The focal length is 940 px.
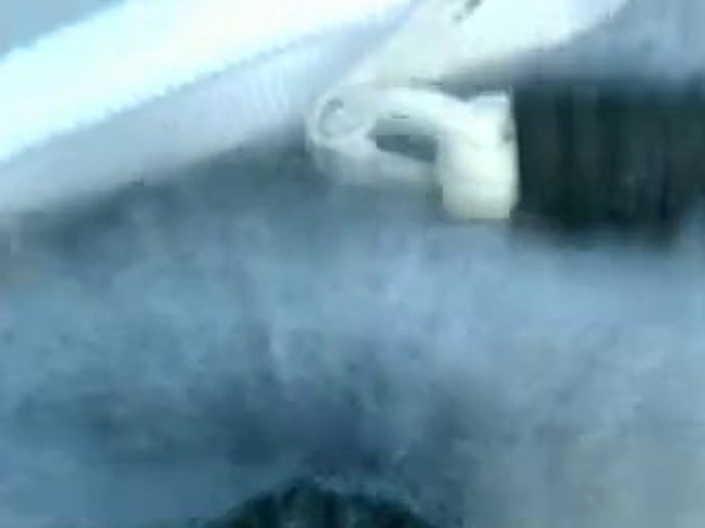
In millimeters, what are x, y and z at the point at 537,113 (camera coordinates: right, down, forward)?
(23, -19, 116)

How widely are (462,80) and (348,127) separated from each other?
1.6 centimetres

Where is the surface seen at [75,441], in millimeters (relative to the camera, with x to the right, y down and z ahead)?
(-36, 23, 124)

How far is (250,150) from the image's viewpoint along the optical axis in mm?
126

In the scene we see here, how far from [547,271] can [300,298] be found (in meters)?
0.03

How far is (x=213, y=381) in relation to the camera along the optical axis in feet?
0.40

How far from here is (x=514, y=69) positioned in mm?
119

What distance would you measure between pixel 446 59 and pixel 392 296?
0.100 feet

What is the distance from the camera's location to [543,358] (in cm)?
11.6

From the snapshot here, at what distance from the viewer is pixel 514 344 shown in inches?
4.62

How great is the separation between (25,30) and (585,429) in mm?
92

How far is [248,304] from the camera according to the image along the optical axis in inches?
4.85

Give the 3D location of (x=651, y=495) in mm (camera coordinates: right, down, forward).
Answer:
(37, 28, 112)

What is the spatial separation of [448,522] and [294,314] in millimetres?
33

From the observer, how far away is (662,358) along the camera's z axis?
0.11 metres

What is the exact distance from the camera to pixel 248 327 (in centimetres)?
12.3

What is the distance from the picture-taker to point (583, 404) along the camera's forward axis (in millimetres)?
115

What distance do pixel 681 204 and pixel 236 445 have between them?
64mm
